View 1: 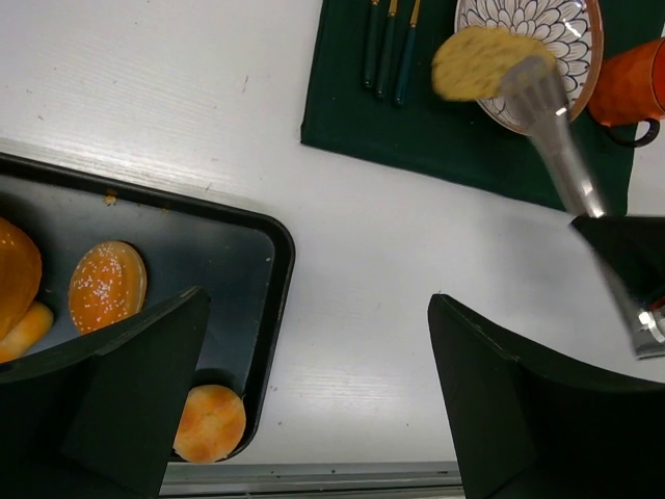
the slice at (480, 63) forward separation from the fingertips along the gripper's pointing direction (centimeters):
28.1
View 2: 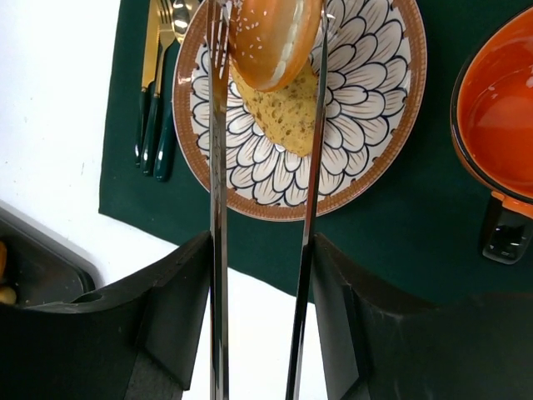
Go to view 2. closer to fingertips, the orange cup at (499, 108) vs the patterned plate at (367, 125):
patterned plate
